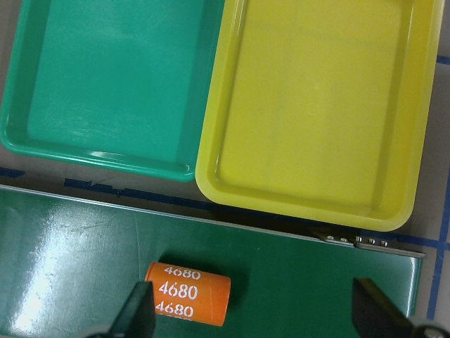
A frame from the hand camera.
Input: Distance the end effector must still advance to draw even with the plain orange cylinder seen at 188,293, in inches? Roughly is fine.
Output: 6 inches
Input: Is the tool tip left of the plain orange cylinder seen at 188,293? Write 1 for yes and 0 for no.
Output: 0
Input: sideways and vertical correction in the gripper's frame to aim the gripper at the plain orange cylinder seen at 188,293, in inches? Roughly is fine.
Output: left by 2 inches, down by 3 inches
